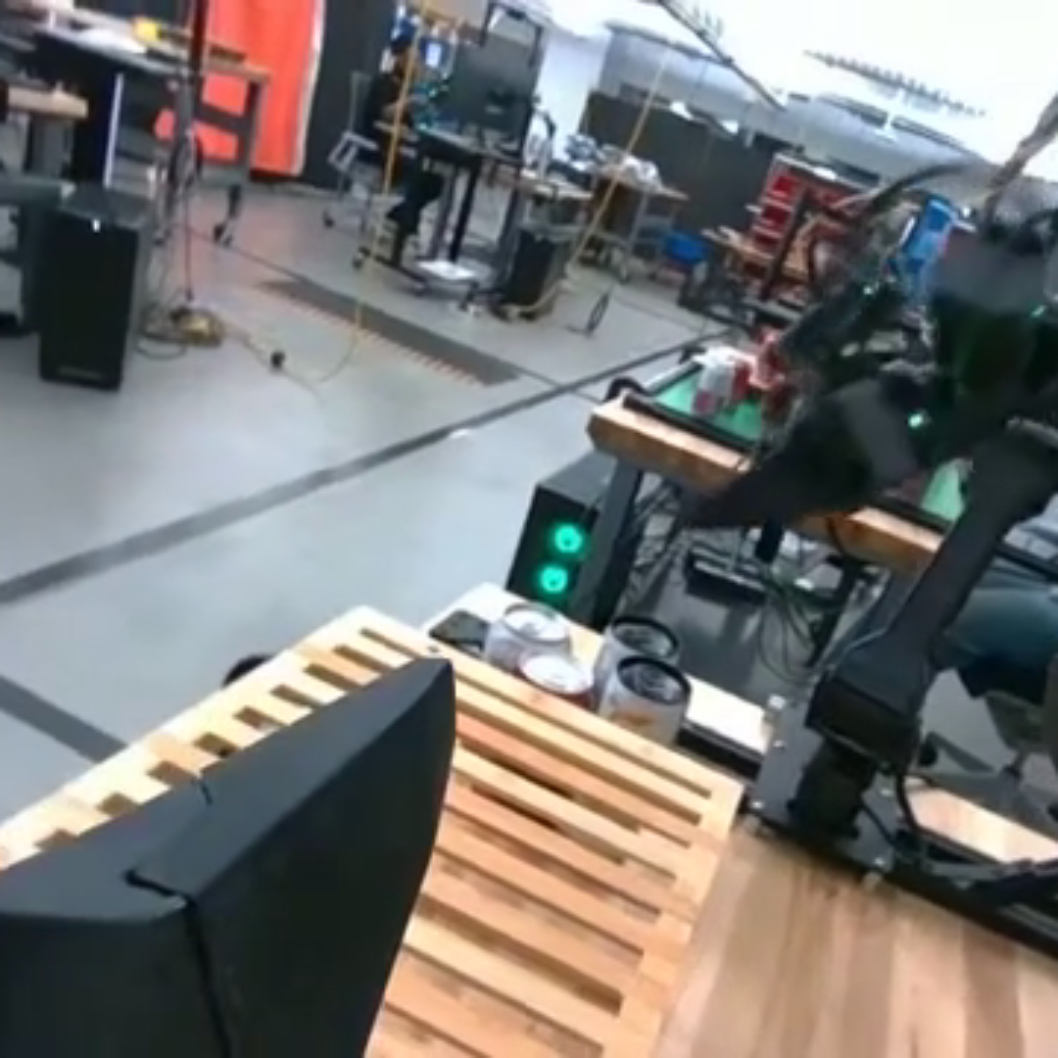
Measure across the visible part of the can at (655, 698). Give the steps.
Physical span ≈ 5.4 cm
Edges: (610, 678), (682, 711)
Span in the image = √((682 − 610)² + (711 − 678)²) = 79 px
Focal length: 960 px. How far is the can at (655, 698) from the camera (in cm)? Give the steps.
Distance = focal length × physical span / span in the image = 960 × 5.4 / 79 = 65.6 cm
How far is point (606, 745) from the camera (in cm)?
53.7
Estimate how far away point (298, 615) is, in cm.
242.0
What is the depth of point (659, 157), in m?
5.601
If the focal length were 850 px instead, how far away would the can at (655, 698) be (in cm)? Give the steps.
Distance = focal length × physical span / span in the image = 850 × 5.4 / 79 = 58.1 cm
